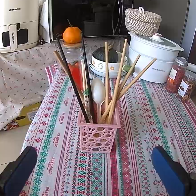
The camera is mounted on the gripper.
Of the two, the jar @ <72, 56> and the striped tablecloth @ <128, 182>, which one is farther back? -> jar
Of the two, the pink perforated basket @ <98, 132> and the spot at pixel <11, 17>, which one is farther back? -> spot at pixel <11, 17>
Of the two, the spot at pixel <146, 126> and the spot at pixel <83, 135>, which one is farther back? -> spot at pixel <146, 126>
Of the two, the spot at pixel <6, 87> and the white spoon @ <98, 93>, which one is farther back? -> spot at pixel <6, 87>
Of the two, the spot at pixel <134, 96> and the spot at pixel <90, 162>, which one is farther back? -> spot at pixel <134, 96>
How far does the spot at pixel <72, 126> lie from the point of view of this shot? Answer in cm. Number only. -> 34.7
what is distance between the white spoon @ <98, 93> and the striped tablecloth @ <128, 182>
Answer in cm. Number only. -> 19.4
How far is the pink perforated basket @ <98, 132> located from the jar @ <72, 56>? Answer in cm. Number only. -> 37.1
